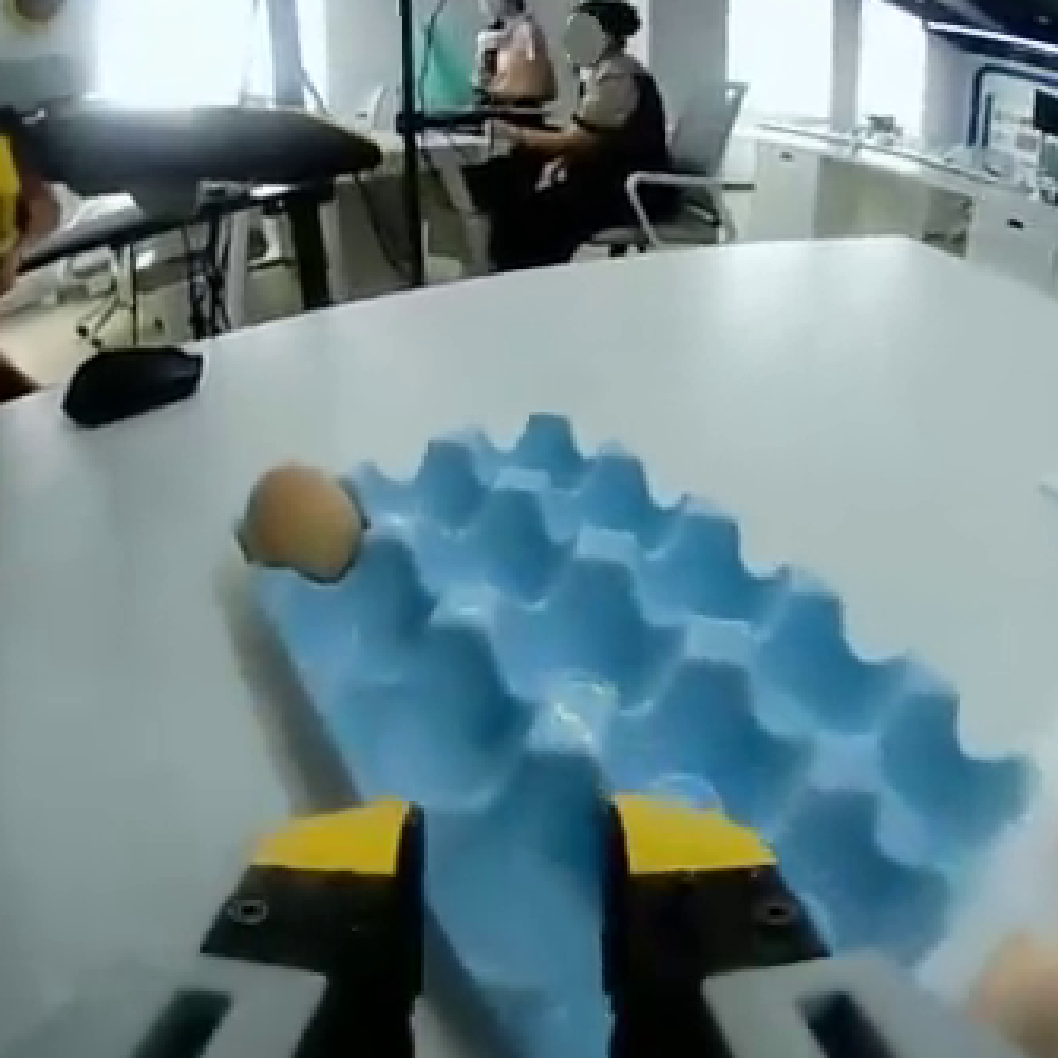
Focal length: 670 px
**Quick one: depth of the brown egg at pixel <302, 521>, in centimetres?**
21

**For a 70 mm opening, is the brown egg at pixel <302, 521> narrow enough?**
Yes

